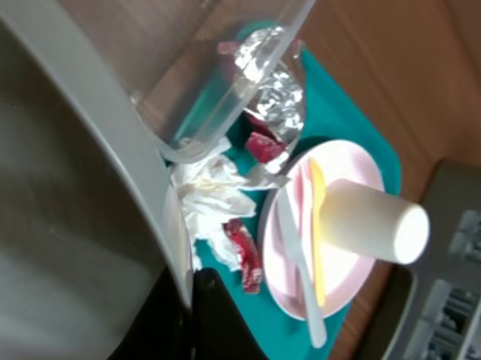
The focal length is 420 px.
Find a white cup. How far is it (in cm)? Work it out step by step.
Position in the image: (373, 224)
Edges: (363, 254), (384, 192)
Size in the image = √((384 - 363)² + (254 - 192)²) = 65 px
Real size ≈ 6.4 cm
Depth = focal length × real size / size in the image = 420 × 6.4 / 65 = 41.4 cm
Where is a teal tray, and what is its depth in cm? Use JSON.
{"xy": [336, 121], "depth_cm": 44.1}
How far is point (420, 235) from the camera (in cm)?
38.3
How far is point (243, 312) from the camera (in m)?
0.392
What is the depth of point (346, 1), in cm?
43.6
